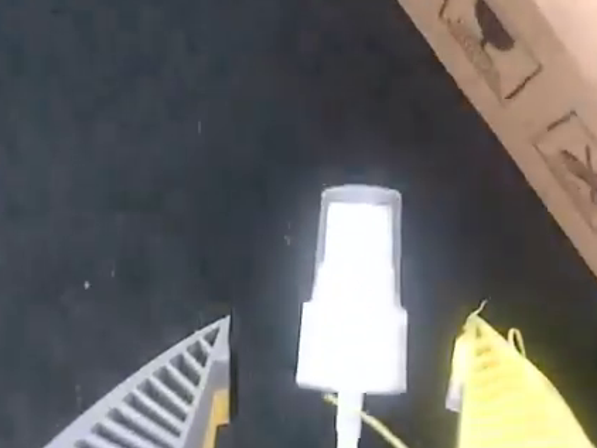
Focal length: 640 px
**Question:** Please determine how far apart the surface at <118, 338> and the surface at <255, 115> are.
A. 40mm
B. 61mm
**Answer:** B

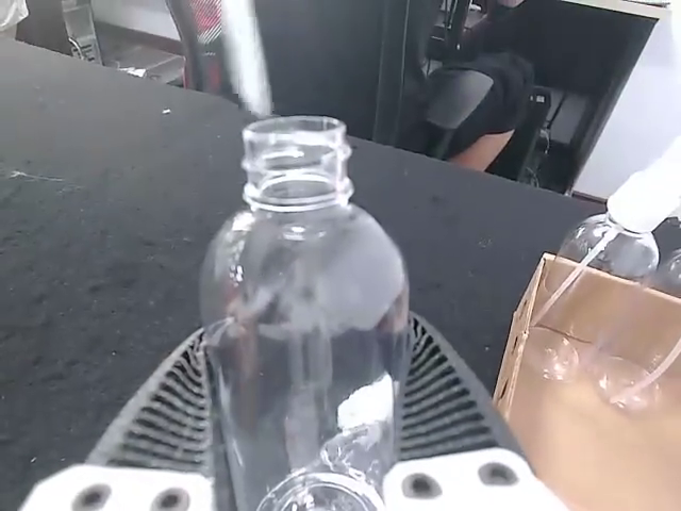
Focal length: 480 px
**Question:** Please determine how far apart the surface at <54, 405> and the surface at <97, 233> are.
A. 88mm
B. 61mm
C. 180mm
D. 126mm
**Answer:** D

